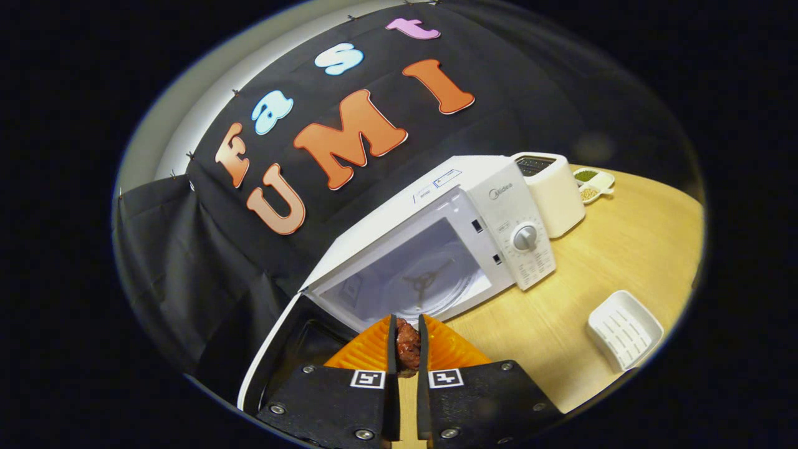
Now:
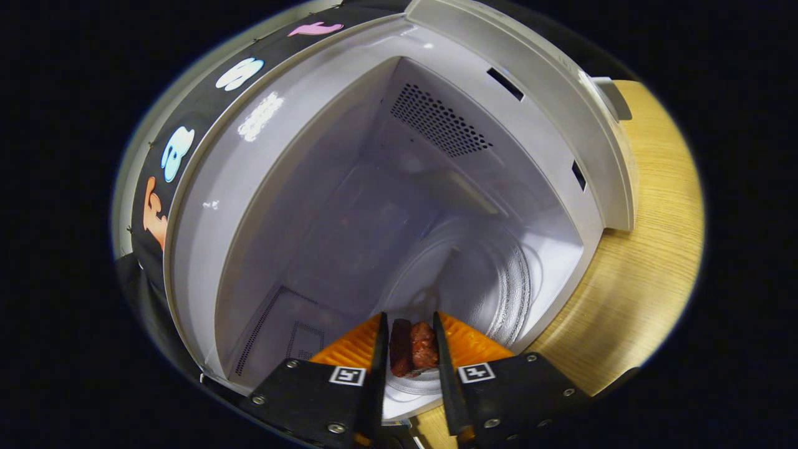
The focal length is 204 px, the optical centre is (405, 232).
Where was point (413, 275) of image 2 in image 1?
[424, 265]
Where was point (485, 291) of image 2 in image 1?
[449, 285]
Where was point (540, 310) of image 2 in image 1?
[461, 299]
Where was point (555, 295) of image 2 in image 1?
[469, 296]
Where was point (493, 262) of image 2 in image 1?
[459, 274]
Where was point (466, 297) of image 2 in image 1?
[441, 284]
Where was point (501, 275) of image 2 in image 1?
[458, 281]
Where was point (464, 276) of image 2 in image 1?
[446, 275]
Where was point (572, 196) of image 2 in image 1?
[486, 265]
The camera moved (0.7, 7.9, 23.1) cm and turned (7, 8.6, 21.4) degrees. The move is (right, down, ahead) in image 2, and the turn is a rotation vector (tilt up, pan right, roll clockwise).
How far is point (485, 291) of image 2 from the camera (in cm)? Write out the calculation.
Same point in image 1: (449, 285)
Lens distortion: too large to triangulate
Depth by eye ≈ 17.2 cm
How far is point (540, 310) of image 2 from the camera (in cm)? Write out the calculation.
Same point in image 1: (461, 299)
Lens distortion: too large to triangulate
Depth by eye ≈ 11.4 cm
